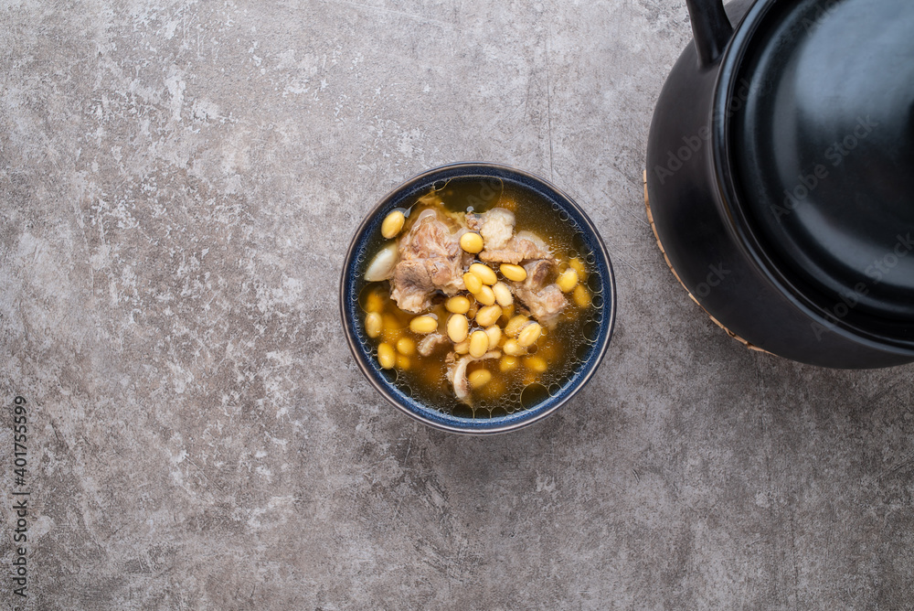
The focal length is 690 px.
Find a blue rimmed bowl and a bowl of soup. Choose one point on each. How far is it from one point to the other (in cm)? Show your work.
Blue rimmed bowl: at (370, 352), depth: about 37.0 cm
Bowl of soup: at (477, 297), depth: about 36.9 cm
Offset in the image plane: about 6.4 cm
Depth offset = 37.0 - 36.9 = 0.1 cm
Distance = sqrt(offset in the image plane^2 + depth offset^2) = sqrt(6.4^2 + 0.1^2) = 6.4 cm
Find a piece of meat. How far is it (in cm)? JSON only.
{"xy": [427, 264], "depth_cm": 35.8}
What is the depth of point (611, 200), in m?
0.428
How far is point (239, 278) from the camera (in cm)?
43.0
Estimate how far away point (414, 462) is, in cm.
42.7
